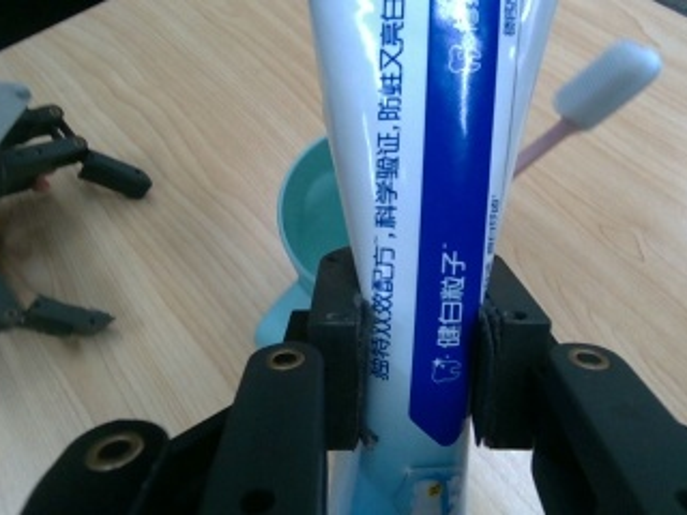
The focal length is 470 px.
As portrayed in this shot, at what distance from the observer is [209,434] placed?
0.066 metres

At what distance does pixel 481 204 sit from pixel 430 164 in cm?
1.0

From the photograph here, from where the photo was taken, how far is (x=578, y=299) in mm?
260

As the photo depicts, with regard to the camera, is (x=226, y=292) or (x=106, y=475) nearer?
(x=106, y=475)

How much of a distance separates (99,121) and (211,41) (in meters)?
0.113

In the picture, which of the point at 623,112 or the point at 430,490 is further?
the point at 623,112

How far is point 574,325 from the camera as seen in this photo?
0.832 ft

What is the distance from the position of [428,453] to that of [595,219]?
255 millimetres

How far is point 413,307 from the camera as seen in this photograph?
7.7cm

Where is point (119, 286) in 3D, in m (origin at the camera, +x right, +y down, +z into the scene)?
(-0.137, 0.018, 0.293)

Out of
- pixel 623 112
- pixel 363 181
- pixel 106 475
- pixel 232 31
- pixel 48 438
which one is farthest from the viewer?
pixel 232 31

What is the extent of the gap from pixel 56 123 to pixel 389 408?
296 millimetres

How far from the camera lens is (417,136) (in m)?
0.070

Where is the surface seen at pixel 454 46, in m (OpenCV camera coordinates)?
(0.016, -0.031, 0.067)

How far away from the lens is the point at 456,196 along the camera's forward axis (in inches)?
2.82

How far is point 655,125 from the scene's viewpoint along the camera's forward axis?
0.314 m

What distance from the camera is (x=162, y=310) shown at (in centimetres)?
28.3

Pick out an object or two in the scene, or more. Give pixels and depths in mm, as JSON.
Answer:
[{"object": "toothbrush", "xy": [600, 86], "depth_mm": 132}, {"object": "toothpaste tube", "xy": [426, 183], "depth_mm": 71}, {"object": "teal cup", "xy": [314, 230], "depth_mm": 221}]
